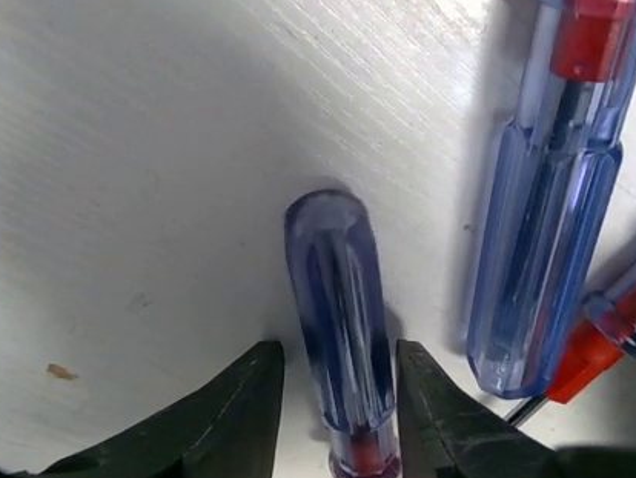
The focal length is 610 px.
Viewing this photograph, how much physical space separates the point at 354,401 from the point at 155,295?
0.171 ft

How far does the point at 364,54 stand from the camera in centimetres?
11.3

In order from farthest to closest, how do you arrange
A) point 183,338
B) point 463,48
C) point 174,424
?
point 183,338, point 463,48, point 174,424

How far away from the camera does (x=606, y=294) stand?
5.71 inches

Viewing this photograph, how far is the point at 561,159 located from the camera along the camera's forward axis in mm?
112

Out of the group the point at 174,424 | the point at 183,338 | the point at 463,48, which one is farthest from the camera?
the point at 183,338

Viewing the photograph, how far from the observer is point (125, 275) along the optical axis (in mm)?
134

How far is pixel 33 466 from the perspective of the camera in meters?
0.163

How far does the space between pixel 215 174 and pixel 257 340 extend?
1.77 inches

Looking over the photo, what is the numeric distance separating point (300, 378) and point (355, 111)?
7.2 cm

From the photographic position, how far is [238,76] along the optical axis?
0.372 ft

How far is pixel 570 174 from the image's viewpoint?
11.3cm

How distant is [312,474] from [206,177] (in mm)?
100

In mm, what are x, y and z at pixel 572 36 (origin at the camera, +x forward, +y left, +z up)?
(101, -43, 34)

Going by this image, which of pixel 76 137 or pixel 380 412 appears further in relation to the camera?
pixel 380 412

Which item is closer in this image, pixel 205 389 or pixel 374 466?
pixel 205 389

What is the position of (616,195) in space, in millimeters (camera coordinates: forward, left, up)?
(135, -69, 10)

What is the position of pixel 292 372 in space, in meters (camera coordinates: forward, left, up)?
(0.154, 0.006, -0.034)

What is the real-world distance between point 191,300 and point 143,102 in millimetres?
46

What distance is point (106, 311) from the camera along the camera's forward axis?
0.138 metres

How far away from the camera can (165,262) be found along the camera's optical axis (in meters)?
0.133

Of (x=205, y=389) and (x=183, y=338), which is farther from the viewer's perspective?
(x=183, y=338)

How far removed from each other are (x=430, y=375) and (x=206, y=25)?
7.5cm
